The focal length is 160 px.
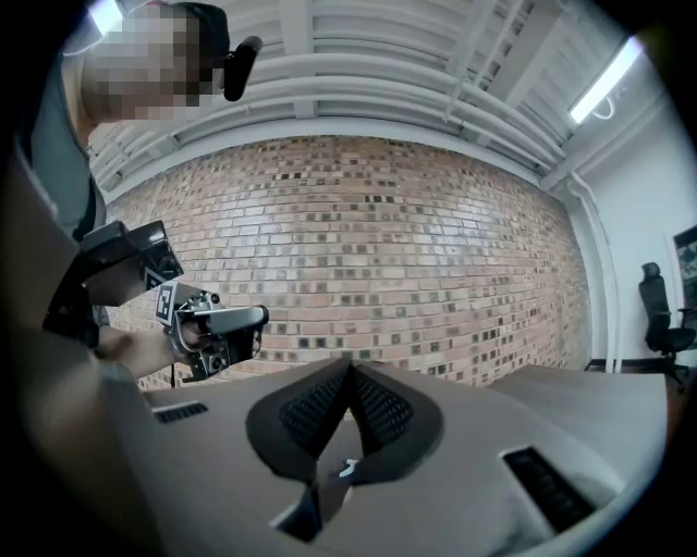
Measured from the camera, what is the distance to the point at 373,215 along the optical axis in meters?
0.82

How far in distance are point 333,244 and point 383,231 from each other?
26.4 cm

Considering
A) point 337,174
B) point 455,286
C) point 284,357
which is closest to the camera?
point 284,357

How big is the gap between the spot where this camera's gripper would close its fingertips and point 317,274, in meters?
0.65

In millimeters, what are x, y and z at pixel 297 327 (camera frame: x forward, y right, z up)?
(681, -220, -228)

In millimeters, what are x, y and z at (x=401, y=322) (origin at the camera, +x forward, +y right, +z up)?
(710, 240, -213)

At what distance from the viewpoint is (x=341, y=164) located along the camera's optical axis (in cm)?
90.1

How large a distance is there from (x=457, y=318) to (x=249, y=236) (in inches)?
44.99

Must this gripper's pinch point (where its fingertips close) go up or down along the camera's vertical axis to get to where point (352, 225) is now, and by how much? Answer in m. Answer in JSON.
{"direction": "up", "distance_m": 0.305}

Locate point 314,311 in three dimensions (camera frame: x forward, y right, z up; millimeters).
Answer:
(701, -150, -158)

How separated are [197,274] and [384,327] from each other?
1005mm

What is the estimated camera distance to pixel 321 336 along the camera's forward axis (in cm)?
67.9

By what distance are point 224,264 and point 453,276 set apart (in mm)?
1187

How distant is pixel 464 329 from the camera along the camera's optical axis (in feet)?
2.35

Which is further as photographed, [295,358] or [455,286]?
[455,286]

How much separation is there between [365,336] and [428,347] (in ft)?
1.02

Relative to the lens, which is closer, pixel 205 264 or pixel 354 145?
pixel 205 264

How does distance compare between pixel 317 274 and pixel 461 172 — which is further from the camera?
pixel 461 172

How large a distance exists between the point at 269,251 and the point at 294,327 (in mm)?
382

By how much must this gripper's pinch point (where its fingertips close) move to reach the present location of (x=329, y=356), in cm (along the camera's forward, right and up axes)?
(55.6, -7.4, -29.4)

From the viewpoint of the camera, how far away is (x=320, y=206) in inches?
32.26

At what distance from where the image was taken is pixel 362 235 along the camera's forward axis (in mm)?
793

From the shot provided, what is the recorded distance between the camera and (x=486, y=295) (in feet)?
2.51

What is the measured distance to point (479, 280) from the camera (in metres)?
0.79

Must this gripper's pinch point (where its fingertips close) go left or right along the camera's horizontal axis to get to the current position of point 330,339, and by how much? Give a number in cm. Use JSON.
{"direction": "left", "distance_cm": 7.0}

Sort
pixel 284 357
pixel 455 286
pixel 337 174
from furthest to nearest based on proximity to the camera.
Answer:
pixel 337 174, pixel 455 286, pixel 284 357

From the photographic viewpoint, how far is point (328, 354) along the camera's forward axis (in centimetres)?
66.4
